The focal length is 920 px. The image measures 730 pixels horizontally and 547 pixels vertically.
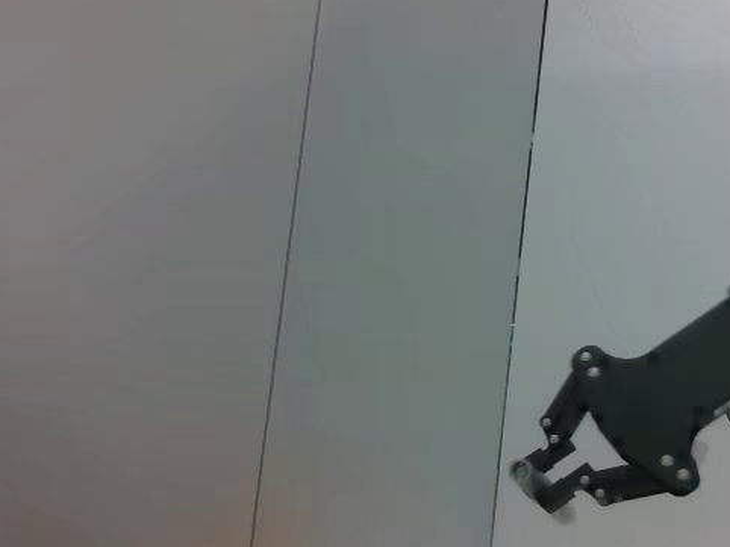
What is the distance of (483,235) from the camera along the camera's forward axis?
978 mm

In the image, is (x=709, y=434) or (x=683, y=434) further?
(x=709, y=434)

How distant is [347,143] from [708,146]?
1.407 feet

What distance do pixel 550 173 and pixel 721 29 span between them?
22.5 centimetres

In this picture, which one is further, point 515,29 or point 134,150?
point 515,29

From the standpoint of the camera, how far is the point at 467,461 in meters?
0.97

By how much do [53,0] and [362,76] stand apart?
31.2cm

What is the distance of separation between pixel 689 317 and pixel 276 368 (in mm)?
482

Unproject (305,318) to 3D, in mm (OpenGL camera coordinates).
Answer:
(-47, -36, -728)

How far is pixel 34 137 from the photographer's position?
517 millimetres

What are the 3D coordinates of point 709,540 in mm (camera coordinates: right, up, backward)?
(341, -265, -918)

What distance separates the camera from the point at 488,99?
3.204ft

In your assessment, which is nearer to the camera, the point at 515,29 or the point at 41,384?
the point at 41,384

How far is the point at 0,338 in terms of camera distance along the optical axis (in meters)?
0.50

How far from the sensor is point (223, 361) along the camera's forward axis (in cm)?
65.0

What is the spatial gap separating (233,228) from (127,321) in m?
0.12

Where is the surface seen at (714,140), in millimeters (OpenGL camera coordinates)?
(362, 138, -980)

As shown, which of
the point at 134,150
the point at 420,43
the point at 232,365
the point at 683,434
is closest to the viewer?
the point at 683,434

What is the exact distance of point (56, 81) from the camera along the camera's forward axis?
52.9 cm

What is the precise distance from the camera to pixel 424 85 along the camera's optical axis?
868 millimetres

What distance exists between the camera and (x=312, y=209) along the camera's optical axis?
731mm

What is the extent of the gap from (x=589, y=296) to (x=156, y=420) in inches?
22.38

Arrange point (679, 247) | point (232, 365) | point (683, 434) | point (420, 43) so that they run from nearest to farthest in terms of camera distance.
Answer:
point (683, 434) → point (232, 365) → point (420, 43) → point (679, 247)
